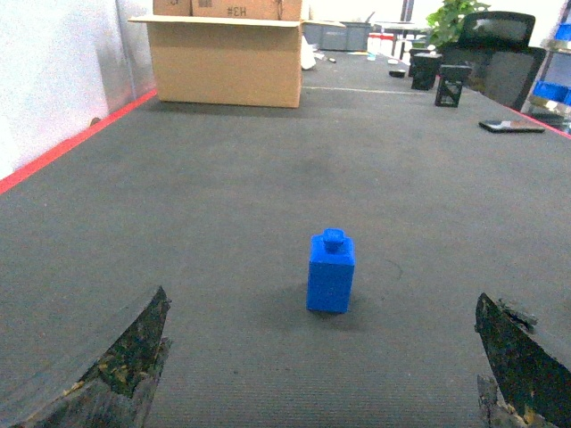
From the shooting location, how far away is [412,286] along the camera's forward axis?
436 millimetres

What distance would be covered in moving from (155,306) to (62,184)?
67.5cm

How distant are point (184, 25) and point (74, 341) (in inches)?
39.03

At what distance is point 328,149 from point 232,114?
37.9 cm

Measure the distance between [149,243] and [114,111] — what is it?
761mm

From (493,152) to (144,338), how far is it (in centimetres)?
97.5

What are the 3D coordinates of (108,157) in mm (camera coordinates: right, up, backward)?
(-390, 139, -757)

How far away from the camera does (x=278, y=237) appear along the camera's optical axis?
0.517 meters

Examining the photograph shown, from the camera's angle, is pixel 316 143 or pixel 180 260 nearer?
pixel 180 260

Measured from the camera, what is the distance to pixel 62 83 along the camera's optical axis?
32.61 inches

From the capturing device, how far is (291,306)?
1.320 ft

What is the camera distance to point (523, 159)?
852 mm

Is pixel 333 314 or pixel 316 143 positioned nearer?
pixel 333 314

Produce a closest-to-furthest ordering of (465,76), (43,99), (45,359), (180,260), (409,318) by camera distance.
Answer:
(45,359), (409,318), (180,260), (43,99), (465,76)

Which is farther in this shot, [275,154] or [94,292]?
[275,154]

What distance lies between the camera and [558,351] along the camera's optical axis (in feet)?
0.247

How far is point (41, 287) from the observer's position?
413mm

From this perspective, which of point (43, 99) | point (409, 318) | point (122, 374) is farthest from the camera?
point (43, 99)

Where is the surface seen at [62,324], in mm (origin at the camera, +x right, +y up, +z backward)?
(-238, -104, -369)

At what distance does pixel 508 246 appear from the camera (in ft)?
1.704

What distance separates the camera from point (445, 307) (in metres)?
0.409

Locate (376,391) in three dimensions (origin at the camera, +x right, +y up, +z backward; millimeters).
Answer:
(74, -151, -322)

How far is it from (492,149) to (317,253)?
74.7 cm
